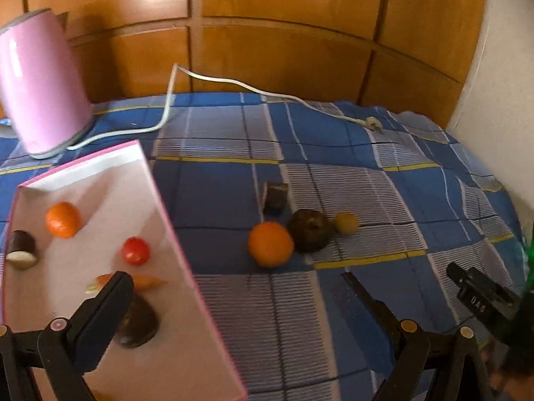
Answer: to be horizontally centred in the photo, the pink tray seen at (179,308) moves right.
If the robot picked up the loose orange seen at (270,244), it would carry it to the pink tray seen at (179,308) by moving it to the left in the frame.
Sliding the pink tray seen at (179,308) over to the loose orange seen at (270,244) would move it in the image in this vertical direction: up.
